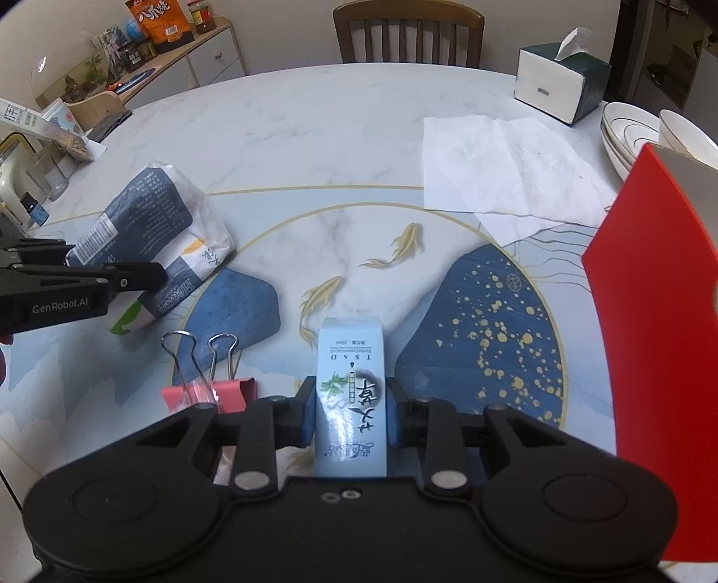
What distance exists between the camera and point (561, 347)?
0.175 meters

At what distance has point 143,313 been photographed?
8.11 inches

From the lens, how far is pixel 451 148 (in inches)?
10.68

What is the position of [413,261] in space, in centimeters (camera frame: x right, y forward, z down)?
(4.1, 21.8, -3.0)

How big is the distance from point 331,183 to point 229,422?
22.5 cm

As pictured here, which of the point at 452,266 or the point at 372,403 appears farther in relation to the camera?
the point at 452,266

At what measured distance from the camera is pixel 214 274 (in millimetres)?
233

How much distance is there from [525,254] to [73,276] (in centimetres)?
28.0

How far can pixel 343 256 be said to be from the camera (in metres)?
0.226

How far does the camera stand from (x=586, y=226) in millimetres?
217

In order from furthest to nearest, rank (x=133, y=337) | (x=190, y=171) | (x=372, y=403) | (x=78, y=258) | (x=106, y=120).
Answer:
(x=106, y=120) → (x=190, y=171) → (x=133, y=337) → (x=78, y=258) → (x=372, y=403)

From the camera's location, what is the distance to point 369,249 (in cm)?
22.6

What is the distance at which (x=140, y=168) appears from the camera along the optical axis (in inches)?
13.43

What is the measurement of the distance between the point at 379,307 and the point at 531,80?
13.48 inches

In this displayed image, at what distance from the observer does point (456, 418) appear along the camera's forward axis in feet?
0.274

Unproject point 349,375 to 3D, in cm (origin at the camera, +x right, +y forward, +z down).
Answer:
(-0.1, 13.2, 2.7)

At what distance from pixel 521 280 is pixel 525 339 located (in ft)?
0.141

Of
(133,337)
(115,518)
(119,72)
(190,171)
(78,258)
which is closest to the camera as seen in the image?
(115,518)

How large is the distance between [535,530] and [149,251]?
24.5 cm

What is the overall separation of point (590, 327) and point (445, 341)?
10.3 cm

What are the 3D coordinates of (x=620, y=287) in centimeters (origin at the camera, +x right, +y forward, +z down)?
(16.3, 15.4, -1.2)

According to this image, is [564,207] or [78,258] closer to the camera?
[78,258]
